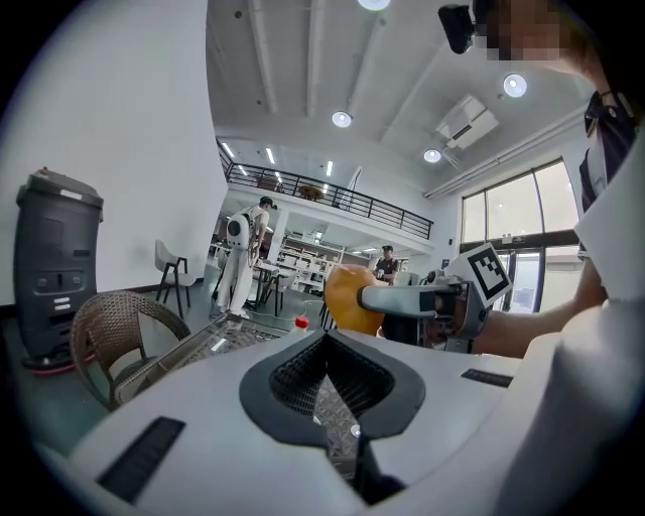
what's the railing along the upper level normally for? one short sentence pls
it keeps people from falling off the edge of the upper floor.
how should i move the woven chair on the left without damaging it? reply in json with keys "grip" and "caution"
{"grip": "hold the sturdy frame of the backrest or arms", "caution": "lift it instead of dragging, and don't pull on the woven strands"}
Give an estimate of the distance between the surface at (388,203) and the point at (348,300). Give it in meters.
5.49
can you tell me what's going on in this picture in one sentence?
a fisheye view from a gripper shows a big white room with a high ceiling, a woven chair and a tall dark machine on the left, a rounded orange object near the middle, and a few people around, including one close by on the right.
